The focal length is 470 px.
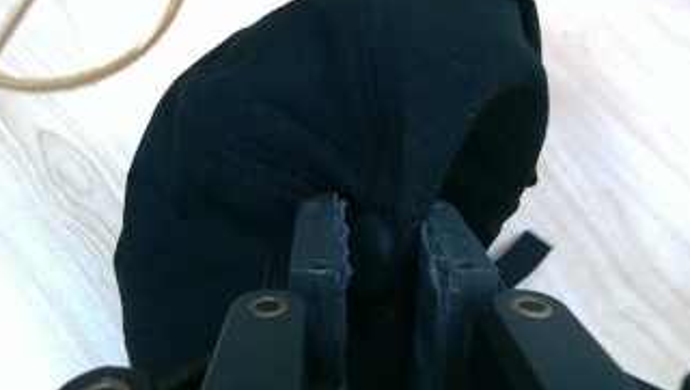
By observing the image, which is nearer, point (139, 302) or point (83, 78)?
point (139, 302)

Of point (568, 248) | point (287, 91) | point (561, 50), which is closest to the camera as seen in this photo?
point (287, 91)

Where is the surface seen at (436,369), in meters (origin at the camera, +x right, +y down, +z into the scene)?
(0.016, 0.030, 0.081)

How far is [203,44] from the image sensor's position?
27.3cm

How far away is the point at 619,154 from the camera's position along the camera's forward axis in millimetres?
284

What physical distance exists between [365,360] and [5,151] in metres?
0.25

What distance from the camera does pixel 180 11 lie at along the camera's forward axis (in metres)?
0.28

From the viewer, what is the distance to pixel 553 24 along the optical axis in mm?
298

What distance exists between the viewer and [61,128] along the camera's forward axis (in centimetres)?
25.5

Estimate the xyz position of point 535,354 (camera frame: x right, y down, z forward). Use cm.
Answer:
(2.4, 2.0, 5.9)

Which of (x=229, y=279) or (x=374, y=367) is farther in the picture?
(x=229, y=279)

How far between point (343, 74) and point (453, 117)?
0.03 meters

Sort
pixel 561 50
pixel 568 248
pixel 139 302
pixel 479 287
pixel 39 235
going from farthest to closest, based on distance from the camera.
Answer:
pixel 561 50 → pixel 568 248 → pixel 39 235 → pixel 139 302 → pixel 479 287

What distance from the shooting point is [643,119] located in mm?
290

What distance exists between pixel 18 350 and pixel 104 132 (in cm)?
12.0

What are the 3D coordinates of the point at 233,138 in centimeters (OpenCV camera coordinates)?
(-2.8, -1.4, 11.8)

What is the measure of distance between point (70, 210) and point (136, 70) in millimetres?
87

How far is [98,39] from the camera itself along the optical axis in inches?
10.54

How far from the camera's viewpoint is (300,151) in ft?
0.37

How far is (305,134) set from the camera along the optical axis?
111 mm

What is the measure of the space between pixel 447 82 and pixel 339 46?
27mm

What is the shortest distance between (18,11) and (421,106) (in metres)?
0.28

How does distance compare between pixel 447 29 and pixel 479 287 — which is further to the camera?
pixel 447 29
